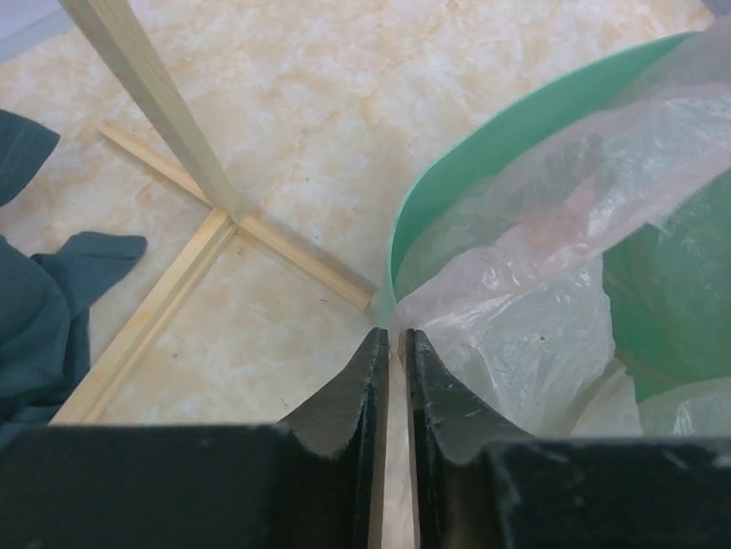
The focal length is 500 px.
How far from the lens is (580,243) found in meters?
0.15

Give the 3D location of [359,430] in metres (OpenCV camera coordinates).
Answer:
(-0.001, 0.025, 0.078)

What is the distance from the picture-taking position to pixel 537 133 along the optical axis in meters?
0.20

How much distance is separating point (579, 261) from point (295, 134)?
35.7 centimetres

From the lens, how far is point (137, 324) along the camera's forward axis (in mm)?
375

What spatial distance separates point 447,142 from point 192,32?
0.26 m

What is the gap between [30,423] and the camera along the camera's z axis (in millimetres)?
373

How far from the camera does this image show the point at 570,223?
149 millimetres

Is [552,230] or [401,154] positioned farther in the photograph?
[401,154]

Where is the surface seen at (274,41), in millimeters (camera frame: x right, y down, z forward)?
(-86, -222, 475)

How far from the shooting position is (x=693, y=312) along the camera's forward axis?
0.24 meters

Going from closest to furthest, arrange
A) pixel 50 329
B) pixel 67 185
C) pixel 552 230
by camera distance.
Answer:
pixel 552 230, pixel 50 329, pixel 67 185

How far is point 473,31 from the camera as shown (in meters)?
0.49

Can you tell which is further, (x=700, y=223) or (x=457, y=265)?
(x=700, y=223)

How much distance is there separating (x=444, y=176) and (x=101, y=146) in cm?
37.7

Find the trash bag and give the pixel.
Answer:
[545,287]

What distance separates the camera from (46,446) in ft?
0.11

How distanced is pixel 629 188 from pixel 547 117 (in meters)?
0.06
